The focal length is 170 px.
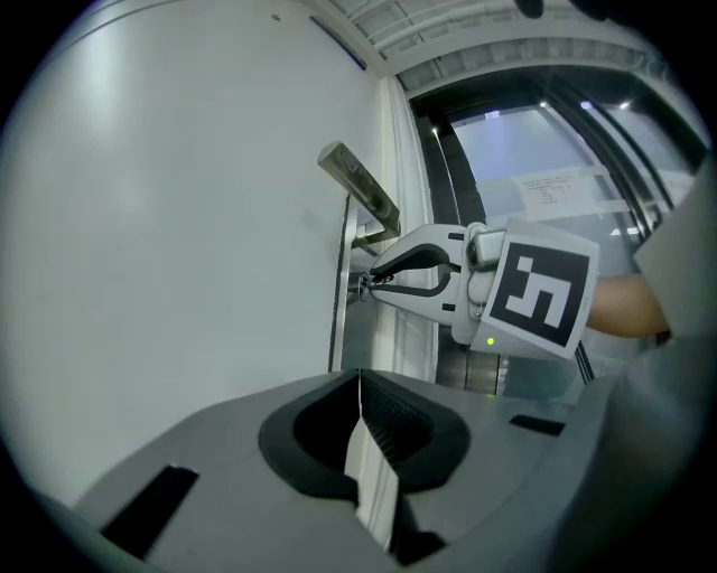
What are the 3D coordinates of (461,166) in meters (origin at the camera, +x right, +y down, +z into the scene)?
(0.495, -0.589, 0.642)

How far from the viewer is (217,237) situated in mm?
98

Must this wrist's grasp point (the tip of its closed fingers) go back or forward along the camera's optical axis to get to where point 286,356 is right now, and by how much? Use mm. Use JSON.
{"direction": "forward", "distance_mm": 24}

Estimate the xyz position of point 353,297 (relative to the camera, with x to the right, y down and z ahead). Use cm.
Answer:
(-0.7, 1.2, 19.6)

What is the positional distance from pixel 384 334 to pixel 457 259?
0.459 feet

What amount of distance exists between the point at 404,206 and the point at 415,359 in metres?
0.275

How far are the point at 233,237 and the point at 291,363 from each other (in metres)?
0.115

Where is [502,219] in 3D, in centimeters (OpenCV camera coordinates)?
(54.6, -25.7, 50.4)

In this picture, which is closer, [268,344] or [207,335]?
[207,335]

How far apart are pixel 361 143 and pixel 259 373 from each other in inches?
15.00

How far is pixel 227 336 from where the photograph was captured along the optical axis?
0.326 feet

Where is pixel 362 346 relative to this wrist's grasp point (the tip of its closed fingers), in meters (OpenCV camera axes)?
(-0.004, 0.020, 0.092)

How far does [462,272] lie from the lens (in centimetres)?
13.3

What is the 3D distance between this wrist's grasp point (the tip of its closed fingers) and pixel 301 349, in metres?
0.072

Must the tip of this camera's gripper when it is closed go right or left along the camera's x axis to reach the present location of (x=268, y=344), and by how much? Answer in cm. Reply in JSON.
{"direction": "left", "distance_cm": 8.1}

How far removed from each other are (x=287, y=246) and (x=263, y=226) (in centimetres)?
2.7

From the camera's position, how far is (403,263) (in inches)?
7.15

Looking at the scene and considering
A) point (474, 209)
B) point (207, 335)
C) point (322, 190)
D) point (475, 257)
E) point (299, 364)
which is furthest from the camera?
point (474, 209)

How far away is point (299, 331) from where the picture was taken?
5.82 inches

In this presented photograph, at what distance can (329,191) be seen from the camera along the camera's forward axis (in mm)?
192

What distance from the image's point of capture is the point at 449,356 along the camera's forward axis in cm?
45.7

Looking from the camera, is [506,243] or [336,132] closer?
[506,243]

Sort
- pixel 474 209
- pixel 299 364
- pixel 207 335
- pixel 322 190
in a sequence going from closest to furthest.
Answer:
pixel 207 335, pixel 299 364, pixel 322 190, pixel 474 209

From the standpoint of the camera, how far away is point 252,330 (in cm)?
11.5

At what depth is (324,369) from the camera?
16.3 centimetres

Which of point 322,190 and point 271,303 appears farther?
point 322,190

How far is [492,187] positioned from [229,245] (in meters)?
0.881
